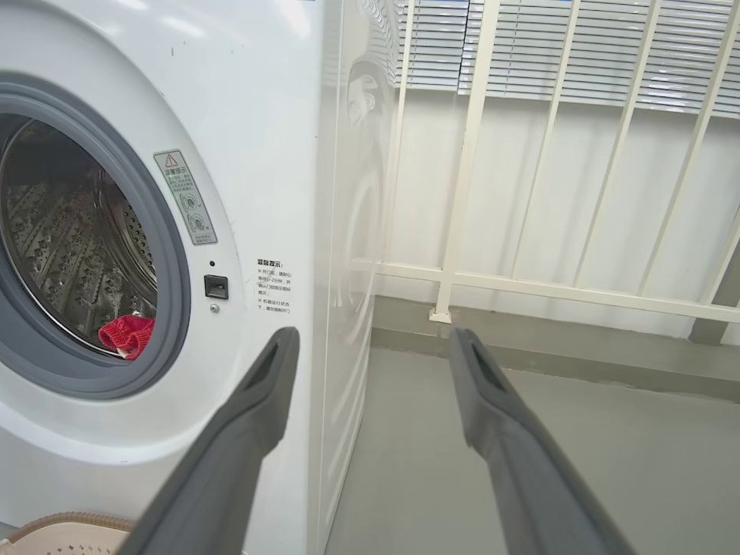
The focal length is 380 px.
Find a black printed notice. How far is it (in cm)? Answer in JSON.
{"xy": [168, 159], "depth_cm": 31.6}
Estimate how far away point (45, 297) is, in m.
0.533
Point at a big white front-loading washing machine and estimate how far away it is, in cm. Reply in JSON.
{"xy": [127, 145], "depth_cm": 31.9}
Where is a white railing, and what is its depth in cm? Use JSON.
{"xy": [395, 268], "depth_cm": 113.5}
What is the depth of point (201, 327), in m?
0.367
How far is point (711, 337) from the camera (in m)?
1.189
